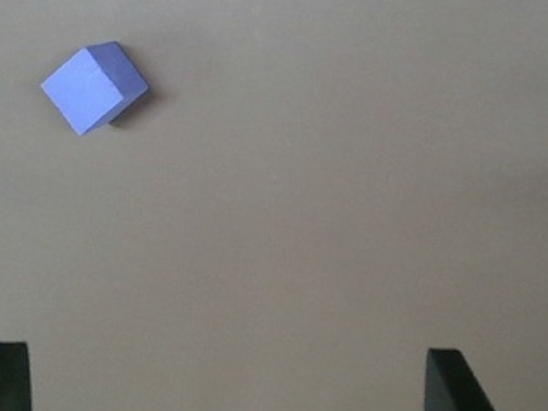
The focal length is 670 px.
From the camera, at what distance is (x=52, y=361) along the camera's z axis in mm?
768

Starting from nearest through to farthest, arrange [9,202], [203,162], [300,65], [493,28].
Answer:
[493,28], [300,65], [203,162], [9,202]

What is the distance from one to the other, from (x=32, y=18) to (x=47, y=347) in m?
0.361

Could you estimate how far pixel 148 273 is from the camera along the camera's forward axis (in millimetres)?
708

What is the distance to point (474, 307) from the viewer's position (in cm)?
64.7

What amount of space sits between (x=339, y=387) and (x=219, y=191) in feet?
0.765

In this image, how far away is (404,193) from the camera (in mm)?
627

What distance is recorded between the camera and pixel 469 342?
65.9 cm

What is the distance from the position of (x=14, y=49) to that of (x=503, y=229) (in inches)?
19.93

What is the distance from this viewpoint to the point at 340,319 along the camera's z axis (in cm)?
67.9

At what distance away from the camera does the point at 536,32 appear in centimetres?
56.0

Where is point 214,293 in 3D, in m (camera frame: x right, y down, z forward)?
(-0.061, 0.088, 0.700)

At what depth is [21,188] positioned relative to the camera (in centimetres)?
70.9

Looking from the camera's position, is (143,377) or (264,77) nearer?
(264,77)

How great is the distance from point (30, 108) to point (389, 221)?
1.238 ft

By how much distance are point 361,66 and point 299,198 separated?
140mm

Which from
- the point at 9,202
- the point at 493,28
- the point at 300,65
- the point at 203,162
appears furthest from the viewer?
the point at 9,202

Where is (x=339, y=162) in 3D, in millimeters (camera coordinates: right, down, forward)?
(61, -42, 630)

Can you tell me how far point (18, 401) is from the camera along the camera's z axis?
0.150m

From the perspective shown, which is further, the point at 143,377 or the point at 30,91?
the point at 143,377

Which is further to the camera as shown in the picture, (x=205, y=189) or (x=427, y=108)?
(x=205, y=189)

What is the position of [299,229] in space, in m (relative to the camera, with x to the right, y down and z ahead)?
(0.024, 0.022, 0.659)

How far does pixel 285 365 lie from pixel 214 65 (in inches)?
12.30
